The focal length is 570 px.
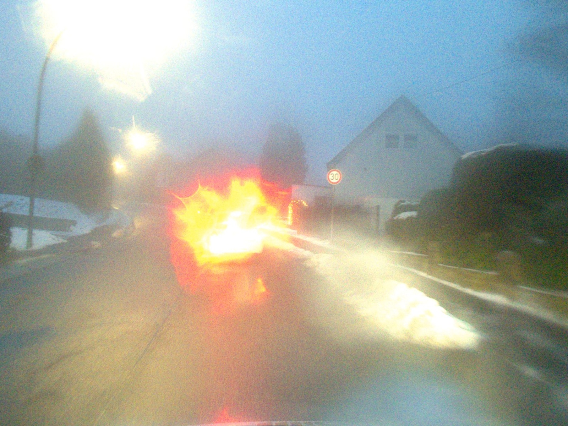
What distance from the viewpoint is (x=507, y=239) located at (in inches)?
376

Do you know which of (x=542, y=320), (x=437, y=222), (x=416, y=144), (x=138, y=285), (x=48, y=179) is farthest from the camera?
(x=416, y=144)

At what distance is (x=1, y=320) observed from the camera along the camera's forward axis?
7.75m

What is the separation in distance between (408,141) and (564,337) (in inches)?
1308

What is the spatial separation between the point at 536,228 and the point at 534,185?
116 cm

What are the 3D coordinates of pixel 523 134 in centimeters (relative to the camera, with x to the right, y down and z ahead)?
(406, -126, 977)

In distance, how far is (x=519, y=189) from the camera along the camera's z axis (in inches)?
378

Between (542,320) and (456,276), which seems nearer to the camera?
(542,320)

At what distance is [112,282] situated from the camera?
1187 centimetres

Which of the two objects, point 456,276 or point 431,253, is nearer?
point 456,276

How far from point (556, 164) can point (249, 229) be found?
8.63 metres

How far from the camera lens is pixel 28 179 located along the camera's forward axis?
35297 millimetres

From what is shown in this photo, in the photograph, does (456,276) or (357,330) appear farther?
(456,276)

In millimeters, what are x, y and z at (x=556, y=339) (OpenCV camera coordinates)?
(3221, 1424, 6845)

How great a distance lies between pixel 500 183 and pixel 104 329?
6830mm

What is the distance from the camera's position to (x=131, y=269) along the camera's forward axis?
14237mm

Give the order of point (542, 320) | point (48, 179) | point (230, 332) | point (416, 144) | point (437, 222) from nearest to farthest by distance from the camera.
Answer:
1. point (230, 332)
2. point (542, 320)
3. point (437, 222)
4. point (48, 179)
5. point (416, 144)

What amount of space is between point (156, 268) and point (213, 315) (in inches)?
257

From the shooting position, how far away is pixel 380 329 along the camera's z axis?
7.53 metres

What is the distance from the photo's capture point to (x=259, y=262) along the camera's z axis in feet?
52.4

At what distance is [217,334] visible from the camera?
7.11 metres

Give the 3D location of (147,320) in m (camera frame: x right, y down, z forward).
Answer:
(-1.90, 1.41, 7.92)

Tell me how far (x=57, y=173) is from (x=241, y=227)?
2317 cm
